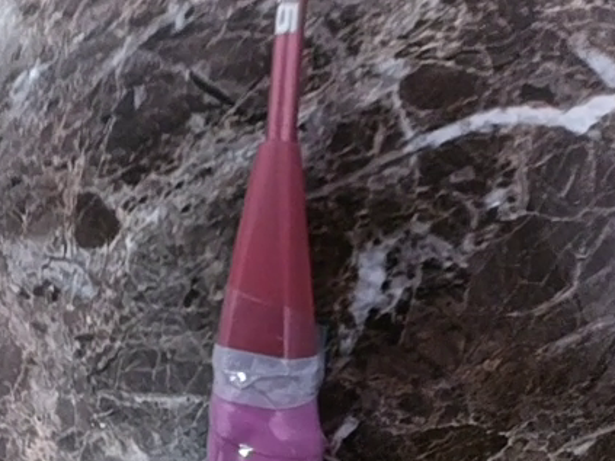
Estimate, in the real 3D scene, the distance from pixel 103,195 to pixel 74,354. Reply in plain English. It comes to 47 millimeters.
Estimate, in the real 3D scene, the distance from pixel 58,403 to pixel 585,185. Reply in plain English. It comes to 158 millimeters.
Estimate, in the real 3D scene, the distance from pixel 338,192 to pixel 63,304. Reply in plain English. It comes to 86 millimeters.
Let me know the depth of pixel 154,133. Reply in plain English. I'd estimate 128 millimeters.
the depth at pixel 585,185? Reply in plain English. Roughly 106 millimeters.
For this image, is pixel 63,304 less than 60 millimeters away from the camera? No
